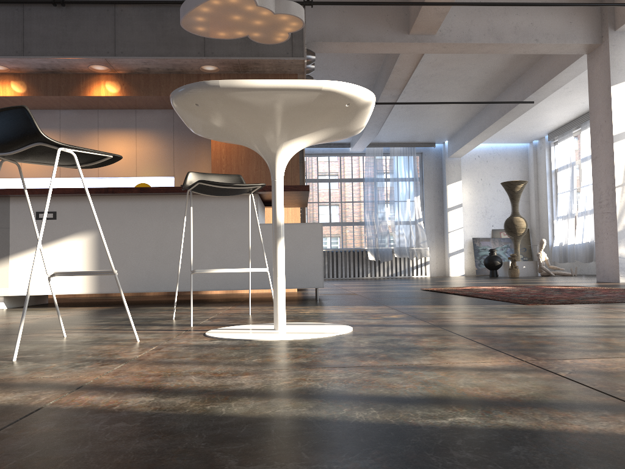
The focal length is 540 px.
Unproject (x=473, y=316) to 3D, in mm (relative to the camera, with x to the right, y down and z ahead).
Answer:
(719, 363, 2817)

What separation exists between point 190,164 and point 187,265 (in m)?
3.03

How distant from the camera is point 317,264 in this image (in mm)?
4550

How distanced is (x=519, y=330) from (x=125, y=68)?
19.4 feet

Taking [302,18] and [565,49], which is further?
[565,49]

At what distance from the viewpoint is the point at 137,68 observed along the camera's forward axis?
6.44 metres

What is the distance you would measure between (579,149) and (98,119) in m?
11.9

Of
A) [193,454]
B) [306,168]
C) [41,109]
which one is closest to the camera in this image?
[193,454]

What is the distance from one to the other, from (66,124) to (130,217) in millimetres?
3457

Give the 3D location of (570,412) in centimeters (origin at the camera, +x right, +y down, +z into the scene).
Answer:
(41, 29, 93)

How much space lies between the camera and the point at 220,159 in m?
6.63

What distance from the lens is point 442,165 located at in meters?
16.3

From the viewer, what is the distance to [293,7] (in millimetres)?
5074

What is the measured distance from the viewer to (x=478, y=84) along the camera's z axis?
11015 mm

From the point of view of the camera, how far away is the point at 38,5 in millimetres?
6090

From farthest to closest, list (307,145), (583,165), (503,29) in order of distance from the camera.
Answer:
(583,165) > (503,29) > (307,145)

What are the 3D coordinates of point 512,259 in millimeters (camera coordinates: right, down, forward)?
(4011, 292, 12255)

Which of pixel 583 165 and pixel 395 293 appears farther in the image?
pixel 583 165

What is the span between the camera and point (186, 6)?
4989 millimetres

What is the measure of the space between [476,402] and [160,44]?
619cm

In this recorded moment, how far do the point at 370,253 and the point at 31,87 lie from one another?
10.1m

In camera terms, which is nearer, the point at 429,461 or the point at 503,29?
the point at 429,461

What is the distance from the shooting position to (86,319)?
3.19m
